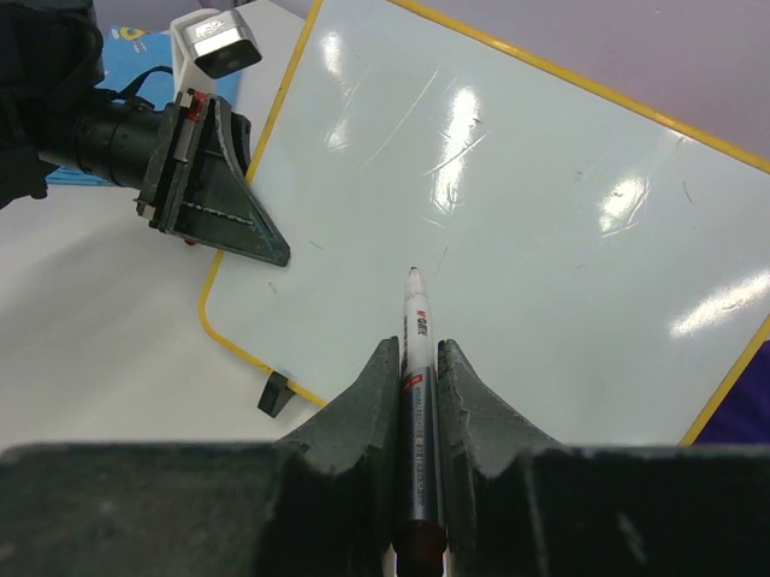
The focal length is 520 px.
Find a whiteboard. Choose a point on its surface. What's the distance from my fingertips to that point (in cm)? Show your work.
Where the fingertips would meet: pixel (420, 348), depth ≈ 15.0 cm
Whiteboard: pixel (614, 245), depth ≈ 30.9 cm
Ahead = object depth - fingertip depth = 30.9 - 15.0 = 15.9 cm
Right of the fingertips ≈ 11.4 cm
Down from the fingertips ≈ -4.3 cm
Total distance = sqrt(ahead^2 + right^2 + down^2) = sqrt(15.9^2 + 11.4^2 + (-4.3)^2) = 20.0 cm
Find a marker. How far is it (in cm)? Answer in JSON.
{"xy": [419, 534], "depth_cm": 8.7}
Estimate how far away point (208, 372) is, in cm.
41.5
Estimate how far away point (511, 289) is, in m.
0.332
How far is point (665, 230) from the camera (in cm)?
29.9
